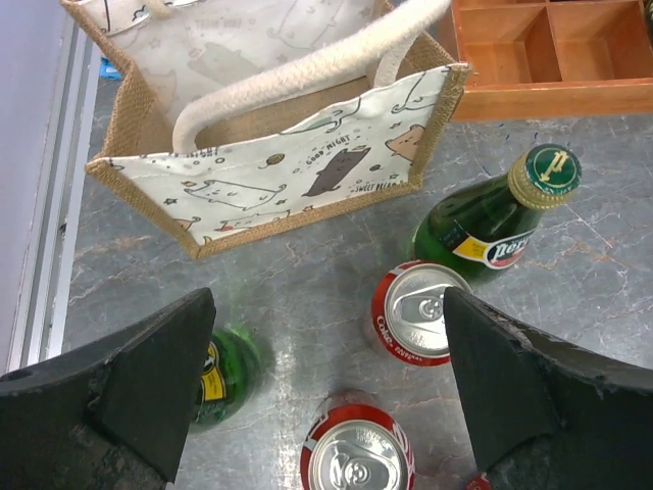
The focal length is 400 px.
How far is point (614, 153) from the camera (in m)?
0.376
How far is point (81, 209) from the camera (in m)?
0.369
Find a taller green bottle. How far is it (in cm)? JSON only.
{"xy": [490, 219], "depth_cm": 21.9}
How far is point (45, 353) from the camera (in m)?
0.345
